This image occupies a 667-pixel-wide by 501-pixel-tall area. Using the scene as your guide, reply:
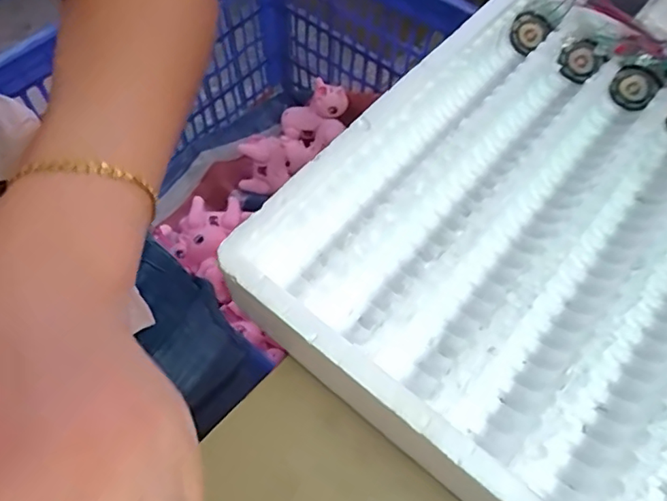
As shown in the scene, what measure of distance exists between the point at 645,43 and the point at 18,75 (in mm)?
335

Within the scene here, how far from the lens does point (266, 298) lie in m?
0.21

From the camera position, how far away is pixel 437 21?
897mm

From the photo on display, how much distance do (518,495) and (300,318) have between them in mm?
94

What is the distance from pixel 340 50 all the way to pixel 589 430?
1.00 meters

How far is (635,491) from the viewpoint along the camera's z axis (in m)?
0.19

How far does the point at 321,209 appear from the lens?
253 mm

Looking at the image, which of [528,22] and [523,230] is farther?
[528,22]

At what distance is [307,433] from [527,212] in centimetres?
14.9

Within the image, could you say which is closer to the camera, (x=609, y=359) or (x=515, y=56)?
(x=609, y=359)

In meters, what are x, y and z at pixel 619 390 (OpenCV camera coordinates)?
(0.118, 0.058, 0.225)

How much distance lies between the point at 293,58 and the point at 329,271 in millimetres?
1084

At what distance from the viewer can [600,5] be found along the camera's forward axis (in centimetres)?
29.9

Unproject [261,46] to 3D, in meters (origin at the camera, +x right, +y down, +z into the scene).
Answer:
(-0.159, -0.452, 1.206)

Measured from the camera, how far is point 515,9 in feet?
1.01

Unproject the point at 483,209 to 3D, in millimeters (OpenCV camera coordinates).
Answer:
(65, -18, 237)

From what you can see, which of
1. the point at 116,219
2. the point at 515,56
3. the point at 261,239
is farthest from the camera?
the point at 515,56

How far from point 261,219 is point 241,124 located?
3.614ft

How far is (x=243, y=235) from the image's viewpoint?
0.22m

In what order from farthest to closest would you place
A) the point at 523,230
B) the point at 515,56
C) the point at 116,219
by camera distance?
the point at 515,56 → the point at 523,230 → the point at 116,219

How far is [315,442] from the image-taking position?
0.22 meters

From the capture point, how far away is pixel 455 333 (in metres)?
0.24

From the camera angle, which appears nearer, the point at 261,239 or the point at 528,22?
the point at 261,239
